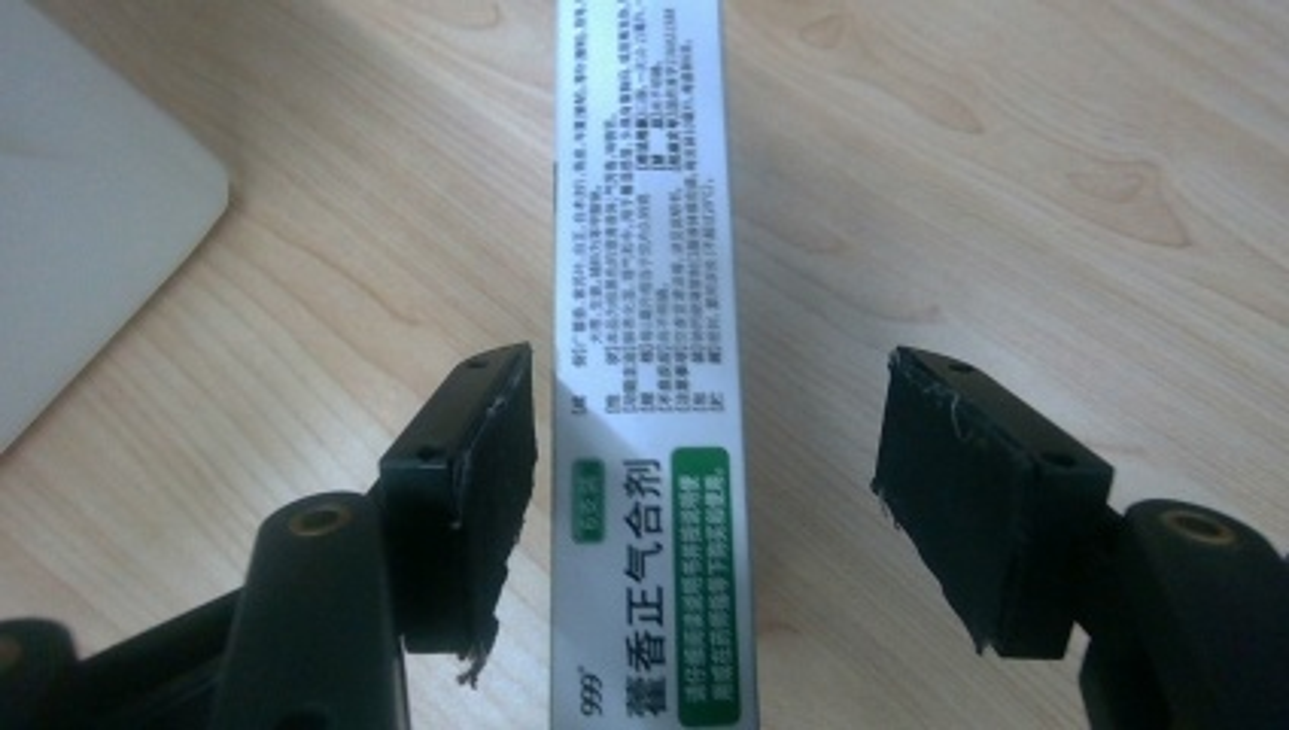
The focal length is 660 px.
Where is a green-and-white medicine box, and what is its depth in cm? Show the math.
Location: (646, 378)
Edges: (554, 365), (737, 365)
Size in the image = 737 - 554 = 183 px
Actual size ~ 2.6 cm
Depth = focal length * actual size / size in the image = 660 * 2.6 / 183 = 9.4 cm
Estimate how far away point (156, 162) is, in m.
0.165
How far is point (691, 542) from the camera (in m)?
0.088
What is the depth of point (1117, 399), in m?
0.179
